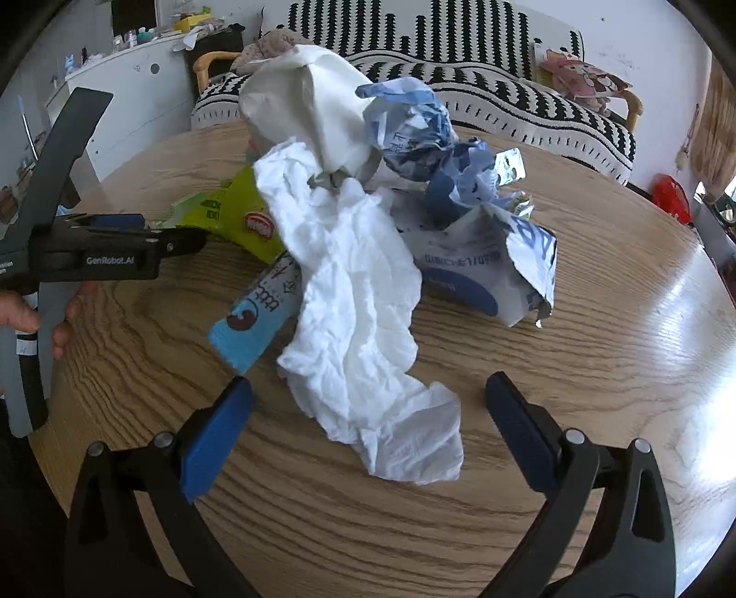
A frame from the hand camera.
(1) Depth estimate for the spot at pixel (165,157), please. (in inches)
Solution: 13.0 in
(2) Need depth of the spot at pixel (525,490) from the camera. (in inches)
Solution: 3.3 in
(3) If you stretched a string from the spot at pixel (341,326) straight to the spot at pixel (525,490), how long would it be? (in inches)
Solution: 4.0 in
